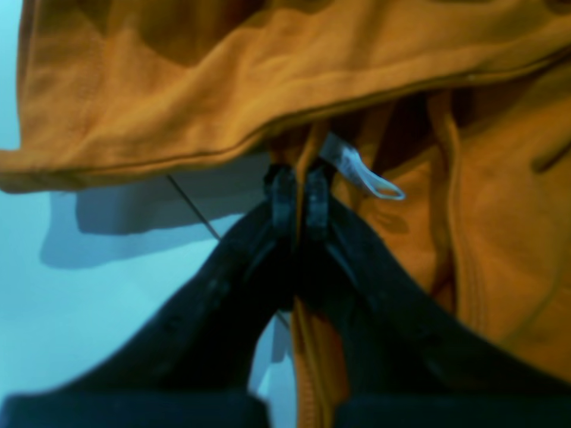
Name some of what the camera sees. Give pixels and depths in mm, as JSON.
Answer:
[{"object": "small white tag", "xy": [358, 169], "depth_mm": 115}]

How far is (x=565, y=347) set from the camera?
11.3 centimetres

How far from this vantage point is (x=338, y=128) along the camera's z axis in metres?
0.120

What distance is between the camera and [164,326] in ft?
0.202

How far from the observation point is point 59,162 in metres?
0.107

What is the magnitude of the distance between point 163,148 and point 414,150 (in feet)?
0.302

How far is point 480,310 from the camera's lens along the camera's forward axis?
0.106m

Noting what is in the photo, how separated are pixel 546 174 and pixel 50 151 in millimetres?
180

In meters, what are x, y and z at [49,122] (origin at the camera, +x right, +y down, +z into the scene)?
(-0.081, -0.031, 0.115)

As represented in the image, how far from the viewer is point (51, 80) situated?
0.117 m

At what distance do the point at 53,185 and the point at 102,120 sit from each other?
0.028m

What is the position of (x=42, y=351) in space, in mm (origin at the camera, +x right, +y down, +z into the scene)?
(-98, 56, 134)

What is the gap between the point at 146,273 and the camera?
133 mm

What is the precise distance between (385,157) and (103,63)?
109 mm

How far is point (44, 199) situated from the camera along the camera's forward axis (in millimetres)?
140
